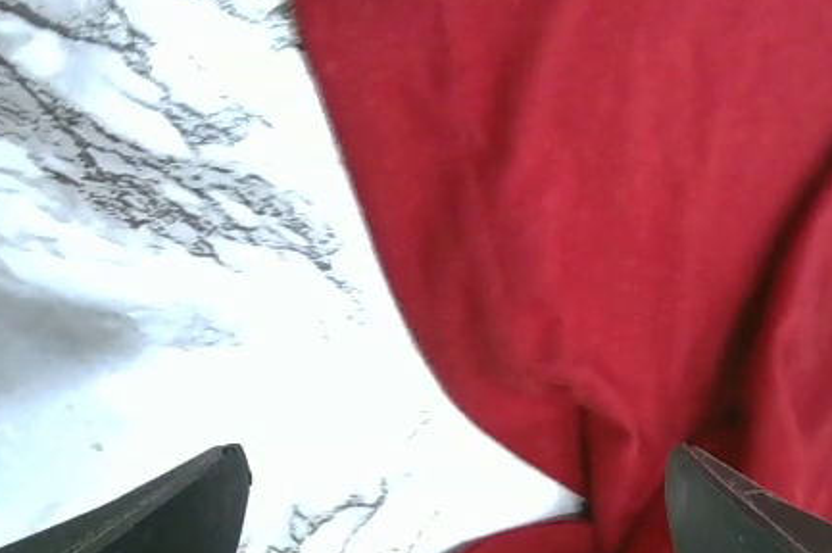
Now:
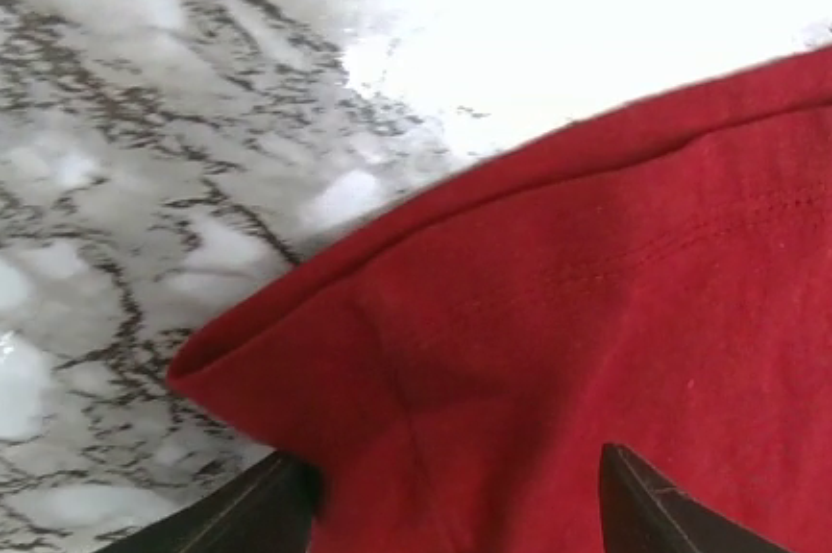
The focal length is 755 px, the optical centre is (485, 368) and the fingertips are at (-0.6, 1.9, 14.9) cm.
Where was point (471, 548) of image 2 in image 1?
[487, 146]
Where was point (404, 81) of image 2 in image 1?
out of view
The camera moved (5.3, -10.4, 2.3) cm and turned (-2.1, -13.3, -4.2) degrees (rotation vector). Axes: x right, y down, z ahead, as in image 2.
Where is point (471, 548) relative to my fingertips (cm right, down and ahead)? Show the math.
Match in image 1: (487, 146)
Lens distortion: small
Without the rotation = (487, 146) rotated by (2.1, 13.3, 4.2) degrees = (685, 115)
Disparity in y = 115 - 548 = -433 px
Pixels from centre = 115 - 368 = -253 px
Depth = (focal length * move down - pixels from centre * move ahead) / disparity = (755 * (-10.4) - (-253) * 2.3) / (-433) = (-7852 - (-581.9)) / (-433) = -7270.1 / (-433) = 16.8 cm
Right of the camera = (x - centre x) * depth / focal length = (471 - 485) * 16.8 / 755 = -0.3 cm
Down from the camera = (y - centre y) * depth / focal length = (548 - 368) * 16.8 / 755 = 4.0 cm
Offset = (right, down, depth) - fingertips = (-0.3, 4.0, 16.8) - (-0.6, 1.9, 14.9) = (0.3, 2.1, 1.9) cm
If I closed now, would that point be between the fingertips? no
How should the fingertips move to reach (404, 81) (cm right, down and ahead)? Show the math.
Match in image 1: out of view, so can't triangulate
Estimated depth ~ 13.0 cm
Right of the camera = (x - centre x) * depth / focal length = (404 - 485) * 13.0 / 755 = -1.4 cm
Down from the camera = (y - centre y) * depth / focal length = (81 - 368) * 13.0 / 755 = -4.9 cm
Offset = (right, down, depth) - fingertips = (-1.4, -4.9, 13.0) - (-0.6, 1.9, 14.9) = (-0.8, -6.8, -1.9) cm
If I closed now, would that point be between the fingertips? no
